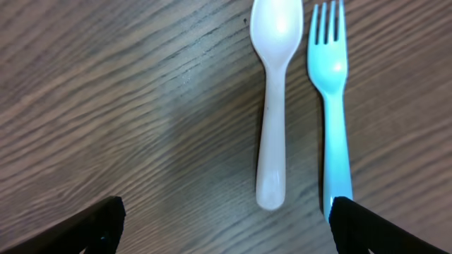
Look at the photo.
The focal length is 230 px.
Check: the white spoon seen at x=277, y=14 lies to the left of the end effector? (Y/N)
N
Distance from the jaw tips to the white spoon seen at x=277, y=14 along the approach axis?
approx. 8.2 centimeters
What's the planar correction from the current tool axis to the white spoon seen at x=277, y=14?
right: 3.2 centimeters / up: 7.5 centimeters
